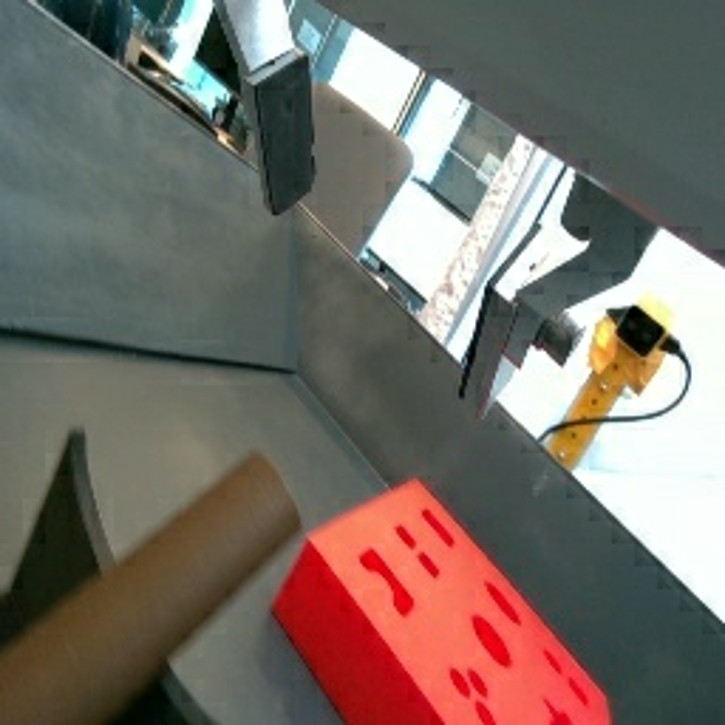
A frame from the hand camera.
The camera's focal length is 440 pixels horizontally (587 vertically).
Q1. The spot at pixel (x=160, y=233) to the spot at pixel (x=94, y=250), how far? Give it in centimetres. Leave out the unit.
A1. 7

Q2. Need depth of the spot at pixel (x=474, y=604) from the camera. Give it in centimetres. Leave out the unit.
A2. 36

Q3. From the camera's point of view, how much farther is the spot at pixel (x=160, y=233) than the spot at pixel (x=114, y=400)? Give it in centimetres. Leave out the unit.
A3. 10

